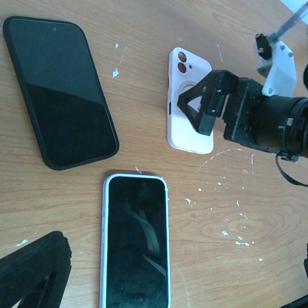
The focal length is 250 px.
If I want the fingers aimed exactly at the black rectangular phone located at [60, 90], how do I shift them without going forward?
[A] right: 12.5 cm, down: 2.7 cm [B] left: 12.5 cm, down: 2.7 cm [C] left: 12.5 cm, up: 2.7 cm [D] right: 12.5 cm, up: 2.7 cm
C

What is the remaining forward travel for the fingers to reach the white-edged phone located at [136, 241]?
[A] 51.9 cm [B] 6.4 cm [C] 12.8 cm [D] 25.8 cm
C

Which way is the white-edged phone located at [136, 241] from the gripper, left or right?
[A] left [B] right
A

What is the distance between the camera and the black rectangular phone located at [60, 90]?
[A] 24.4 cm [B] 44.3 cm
A

